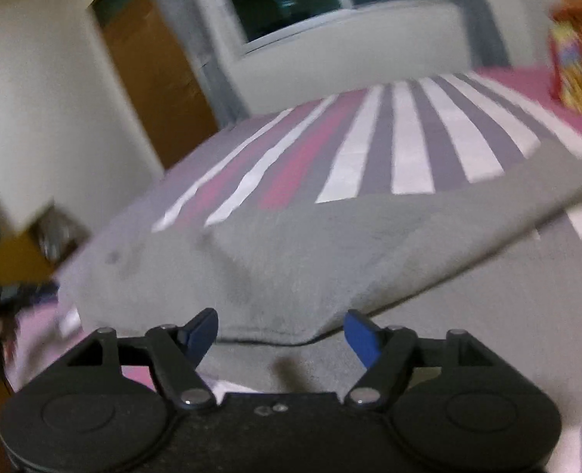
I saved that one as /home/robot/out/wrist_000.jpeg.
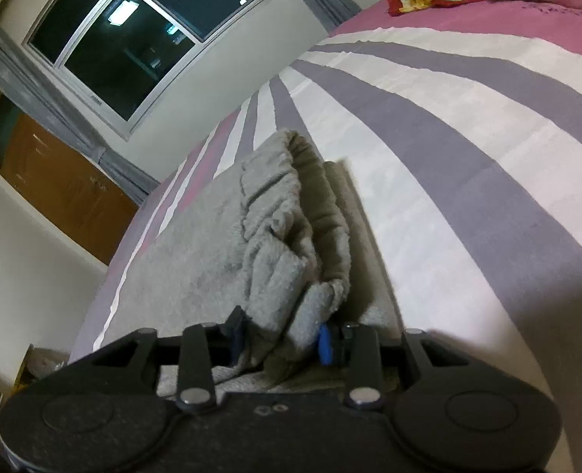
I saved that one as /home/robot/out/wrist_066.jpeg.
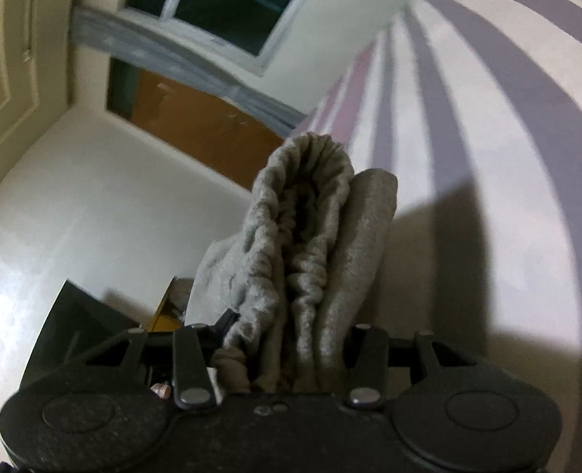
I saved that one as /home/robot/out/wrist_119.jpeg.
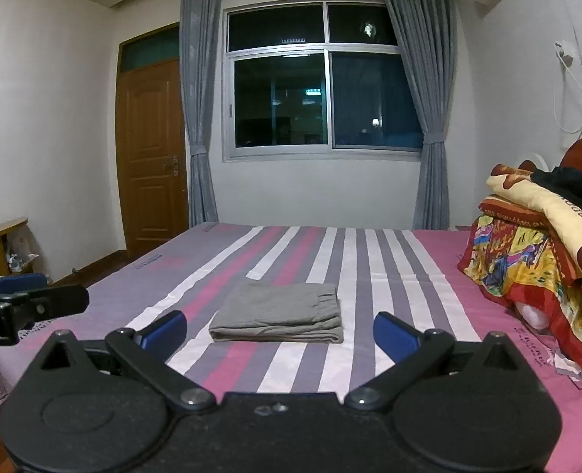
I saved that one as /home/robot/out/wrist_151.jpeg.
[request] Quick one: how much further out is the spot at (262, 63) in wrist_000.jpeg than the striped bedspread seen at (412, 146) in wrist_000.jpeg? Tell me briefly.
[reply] It's 1.35 metres deeper.
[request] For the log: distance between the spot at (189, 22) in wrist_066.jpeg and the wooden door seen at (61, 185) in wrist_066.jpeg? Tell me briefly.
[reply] It comes to 1.75 metres.
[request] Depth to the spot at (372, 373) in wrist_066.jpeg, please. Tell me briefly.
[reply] 0.06 metres, roughly.
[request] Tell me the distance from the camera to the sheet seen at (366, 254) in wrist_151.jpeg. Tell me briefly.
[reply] It's 1.17 metres away.
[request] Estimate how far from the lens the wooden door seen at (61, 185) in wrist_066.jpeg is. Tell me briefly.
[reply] 1.93 metres.
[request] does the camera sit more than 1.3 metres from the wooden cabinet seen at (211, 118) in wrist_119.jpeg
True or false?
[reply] true
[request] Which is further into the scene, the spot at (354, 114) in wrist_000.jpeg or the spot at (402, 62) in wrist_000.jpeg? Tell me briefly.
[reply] The spot at (402, 62) in wrist_000.jpeg is more distant.
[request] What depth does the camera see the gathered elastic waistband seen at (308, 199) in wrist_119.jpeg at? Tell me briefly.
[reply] Looks like 0.13 metres.
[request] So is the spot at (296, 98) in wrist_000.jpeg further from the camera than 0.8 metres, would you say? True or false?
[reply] true
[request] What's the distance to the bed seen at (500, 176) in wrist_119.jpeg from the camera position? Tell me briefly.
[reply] I'd estimate 0.15 metres.
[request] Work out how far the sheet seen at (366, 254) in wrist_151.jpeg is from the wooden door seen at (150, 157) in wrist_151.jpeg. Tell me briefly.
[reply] ~2.27 metres
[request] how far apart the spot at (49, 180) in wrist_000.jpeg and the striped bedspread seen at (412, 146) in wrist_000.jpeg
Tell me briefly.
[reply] Around 2.45 metres, point to point.
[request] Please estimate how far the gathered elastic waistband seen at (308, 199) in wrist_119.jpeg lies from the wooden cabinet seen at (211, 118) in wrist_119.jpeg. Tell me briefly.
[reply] Estimated: 2.57 metres.
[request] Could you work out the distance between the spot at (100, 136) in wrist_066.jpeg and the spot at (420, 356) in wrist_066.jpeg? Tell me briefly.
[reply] They're about 2.45 metres apart.
